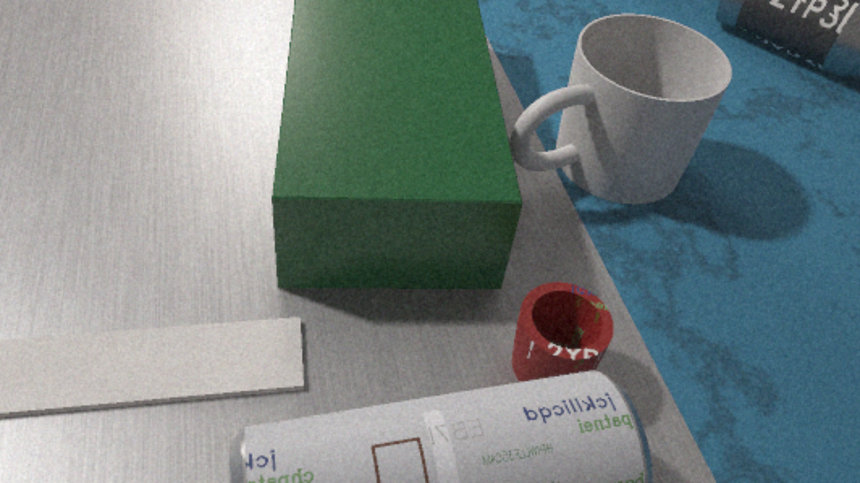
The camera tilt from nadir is 42°.
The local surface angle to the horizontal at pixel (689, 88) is 87°.
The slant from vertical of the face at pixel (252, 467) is 86°.
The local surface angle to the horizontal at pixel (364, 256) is 90°.
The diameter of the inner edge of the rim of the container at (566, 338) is 1 in.
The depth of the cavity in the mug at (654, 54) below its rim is 3 in.
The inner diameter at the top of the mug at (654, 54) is 3 in.
